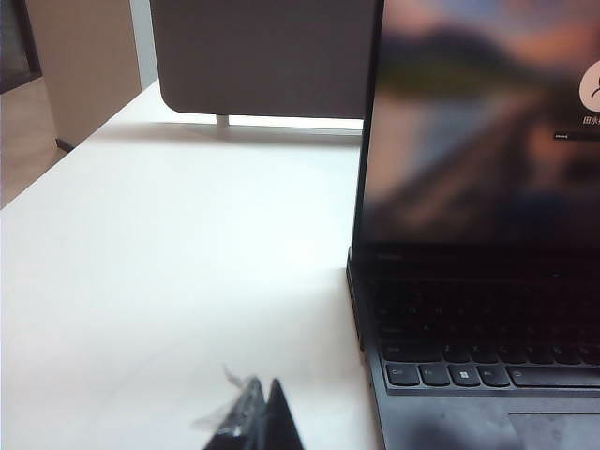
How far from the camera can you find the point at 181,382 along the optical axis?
11.05 inches

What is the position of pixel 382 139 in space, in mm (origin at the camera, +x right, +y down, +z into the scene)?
(58, -68, 332)

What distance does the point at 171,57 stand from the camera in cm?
69.3

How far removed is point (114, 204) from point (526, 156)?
426 millimetres

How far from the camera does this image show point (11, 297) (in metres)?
0.346

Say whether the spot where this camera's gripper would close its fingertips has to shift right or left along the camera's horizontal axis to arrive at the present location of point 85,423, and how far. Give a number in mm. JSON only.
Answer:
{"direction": "left", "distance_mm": 119}

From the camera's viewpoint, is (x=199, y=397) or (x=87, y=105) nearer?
(x=199, y=397)

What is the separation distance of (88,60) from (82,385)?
264.2 centimetres

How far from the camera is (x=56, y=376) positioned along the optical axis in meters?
0.279

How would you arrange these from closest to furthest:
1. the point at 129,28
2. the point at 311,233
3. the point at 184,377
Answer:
the point at 184,377 < the point at 311,233 < the point at 129,28

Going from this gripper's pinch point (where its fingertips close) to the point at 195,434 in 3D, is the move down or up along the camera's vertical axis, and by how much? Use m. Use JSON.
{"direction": "down", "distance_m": 0.082}

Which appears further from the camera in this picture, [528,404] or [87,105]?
[87,105]

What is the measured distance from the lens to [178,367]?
291 millimetres

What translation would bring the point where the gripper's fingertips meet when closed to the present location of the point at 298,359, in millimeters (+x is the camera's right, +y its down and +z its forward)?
(2, 57, 208)

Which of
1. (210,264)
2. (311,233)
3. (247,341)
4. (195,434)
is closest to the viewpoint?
(195,434)

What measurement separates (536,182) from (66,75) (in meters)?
2.916

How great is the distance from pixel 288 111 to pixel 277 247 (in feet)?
1.268

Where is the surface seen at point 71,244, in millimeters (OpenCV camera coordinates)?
(-231, 18, 418)

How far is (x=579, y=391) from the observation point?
0.856ft

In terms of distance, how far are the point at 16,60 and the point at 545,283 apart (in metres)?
5.303

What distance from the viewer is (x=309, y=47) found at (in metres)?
0.685

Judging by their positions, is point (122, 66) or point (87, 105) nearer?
point (122, 66)

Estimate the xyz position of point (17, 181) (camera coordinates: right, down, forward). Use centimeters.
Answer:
(-177.4, -27.4, 260.7)

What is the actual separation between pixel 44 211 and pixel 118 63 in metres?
2.189

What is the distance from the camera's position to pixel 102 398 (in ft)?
0.871

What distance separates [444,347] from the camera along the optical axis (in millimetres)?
292

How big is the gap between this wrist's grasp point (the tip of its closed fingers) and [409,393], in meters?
0.191
